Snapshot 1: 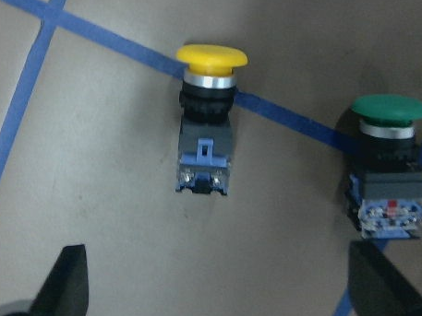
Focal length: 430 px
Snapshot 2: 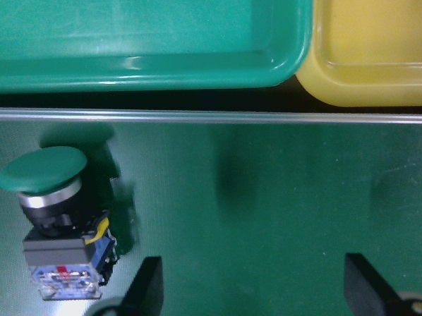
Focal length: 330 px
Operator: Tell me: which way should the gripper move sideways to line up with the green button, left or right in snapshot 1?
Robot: right
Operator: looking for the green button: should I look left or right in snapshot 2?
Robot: left
